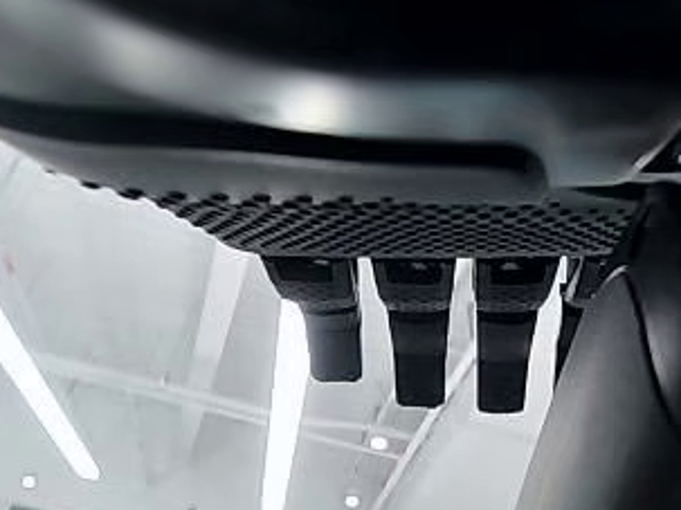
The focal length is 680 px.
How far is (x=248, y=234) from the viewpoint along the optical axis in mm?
103

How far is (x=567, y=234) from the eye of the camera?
0.282 feet

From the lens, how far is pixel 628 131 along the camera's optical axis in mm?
59

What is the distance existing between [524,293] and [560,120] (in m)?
0.090

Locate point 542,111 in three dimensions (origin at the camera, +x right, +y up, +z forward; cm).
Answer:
(1.7, 1.2, 5.8)

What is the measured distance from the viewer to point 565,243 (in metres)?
0.089

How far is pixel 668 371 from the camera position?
2.20 inches

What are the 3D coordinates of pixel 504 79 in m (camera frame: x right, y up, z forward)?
(0.013, 0.014, 0.056)

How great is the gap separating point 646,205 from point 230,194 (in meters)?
0.043

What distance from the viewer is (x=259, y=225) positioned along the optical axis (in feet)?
0.319

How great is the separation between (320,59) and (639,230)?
0.107ft

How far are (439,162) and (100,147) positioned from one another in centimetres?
3.1

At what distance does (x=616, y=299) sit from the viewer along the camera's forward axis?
0.063m

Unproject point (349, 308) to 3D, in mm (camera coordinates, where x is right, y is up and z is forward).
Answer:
(2, -13, 166)

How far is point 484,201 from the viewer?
7.1 cm

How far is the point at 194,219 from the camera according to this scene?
93 millimetres

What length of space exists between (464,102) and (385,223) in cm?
3.5

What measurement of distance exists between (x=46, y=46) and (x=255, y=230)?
4.2cm
